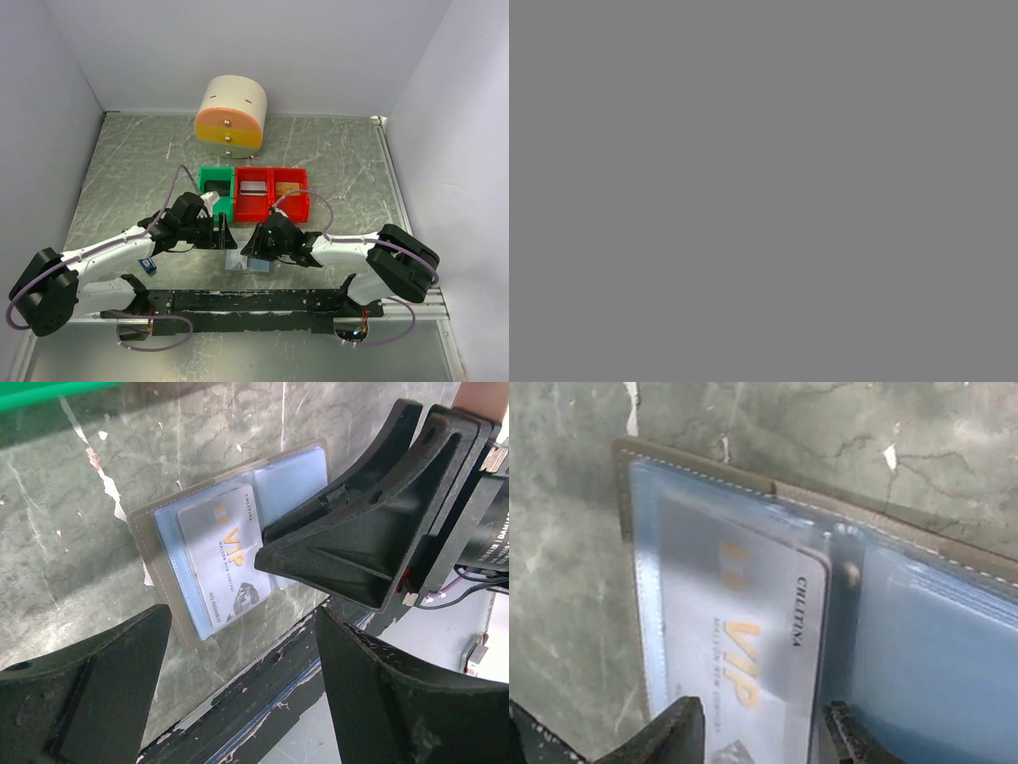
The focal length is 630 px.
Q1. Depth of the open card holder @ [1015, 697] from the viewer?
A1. around 0.109 m

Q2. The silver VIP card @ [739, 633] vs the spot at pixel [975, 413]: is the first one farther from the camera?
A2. yes

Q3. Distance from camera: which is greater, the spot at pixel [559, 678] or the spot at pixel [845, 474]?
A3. the spot at pixel [559, 678]

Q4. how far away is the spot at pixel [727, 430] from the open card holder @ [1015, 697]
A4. around 0.089 m

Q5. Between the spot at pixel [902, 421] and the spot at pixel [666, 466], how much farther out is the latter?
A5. around 0.044 m

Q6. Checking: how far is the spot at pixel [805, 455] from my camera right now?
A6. around 0.139 m

